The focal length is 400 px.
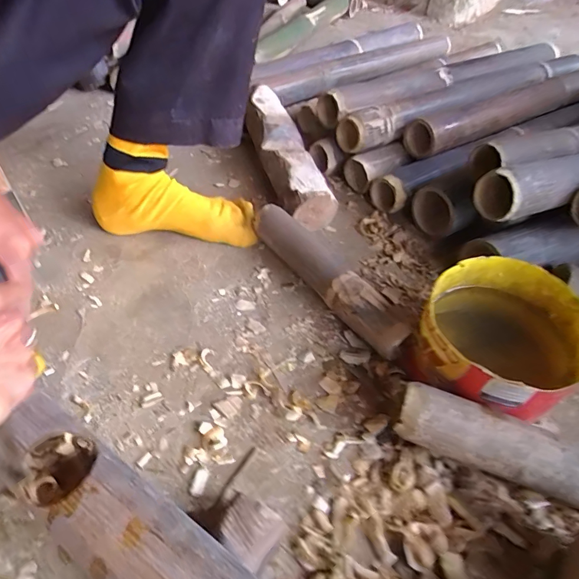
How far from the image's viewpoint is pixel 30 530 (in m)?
0.319

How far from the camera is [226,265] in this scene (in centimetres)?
52.6

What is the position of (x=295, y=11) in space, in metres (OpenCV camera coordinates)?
(0.018, -0.826, 1.200)

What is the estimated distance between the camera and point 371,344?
1.400 feet

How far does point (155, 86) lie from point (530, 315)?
463mm

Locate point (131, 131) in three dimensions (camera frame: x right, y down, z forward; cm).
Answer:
(-17.8, -17.8, 45.5)

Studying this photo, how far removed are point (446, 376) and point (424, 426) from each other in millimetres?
61

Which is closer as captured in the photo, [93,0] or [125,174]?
[93,0]

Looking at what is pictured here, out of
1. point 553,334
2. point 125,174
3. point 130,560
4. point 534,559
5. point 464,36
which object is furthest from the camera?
point 464,36

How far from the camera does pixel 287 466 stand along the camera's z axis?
365 millimetres

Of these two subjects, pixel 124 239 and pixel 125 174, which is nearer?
pixel 125 174

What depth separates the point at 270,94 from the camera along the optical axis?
2.269 feet

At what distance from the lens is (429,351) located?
38.9cm

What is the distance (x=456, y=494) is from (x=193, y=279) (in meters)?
0.361

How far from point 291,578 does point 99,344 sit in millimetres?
290

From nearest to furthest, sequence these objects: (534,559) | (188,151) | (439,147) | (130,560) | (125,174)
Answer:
(130,560)
(534,559)
(125,174)
(439,147)
(188,151)

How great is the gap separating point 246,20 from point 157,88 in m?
0.118

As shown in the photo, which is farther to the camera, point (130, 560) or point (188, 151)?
point (188, 151)

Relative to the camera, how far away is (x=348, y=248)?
562 mm

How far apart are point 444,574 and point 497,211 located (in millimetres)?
349

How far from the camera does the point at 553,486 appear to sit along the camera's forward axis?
0.313 meters

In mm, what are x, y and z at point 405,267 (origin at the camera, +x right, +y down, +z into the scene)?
(156, -30, 542)

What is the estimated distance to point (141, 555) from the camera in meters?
0.245
